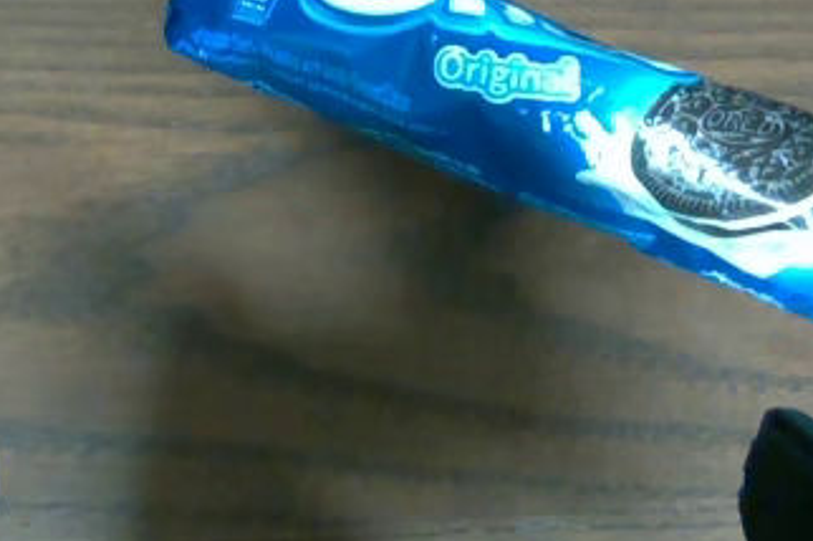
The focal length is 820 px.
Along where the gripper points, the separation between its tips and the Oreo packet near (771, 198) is 8 cm.
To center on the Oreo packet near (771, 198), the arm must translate right.
